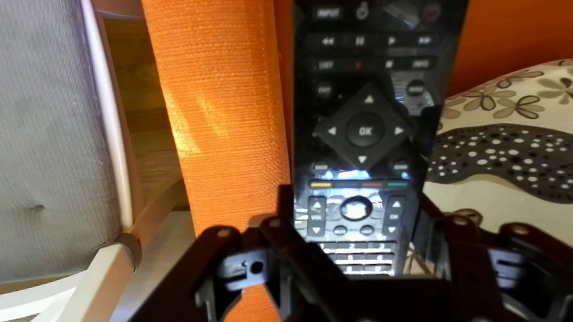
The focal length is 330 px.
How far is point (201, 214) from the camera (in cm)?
26.9
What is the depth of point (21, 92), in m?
0.396
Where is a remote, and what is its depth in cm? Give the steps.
Pixel: (365, 107)
Edge pixels: (294, 137), (434, 137)
Span in the image = 434 − 294 = 140 px
Real span ≈ 5.5 cm
Distance = focal length × real span ÷ span in the image = 330 × 5.5 ÷ 140 = 13.0 cm
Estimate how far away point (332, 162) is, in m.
0.132
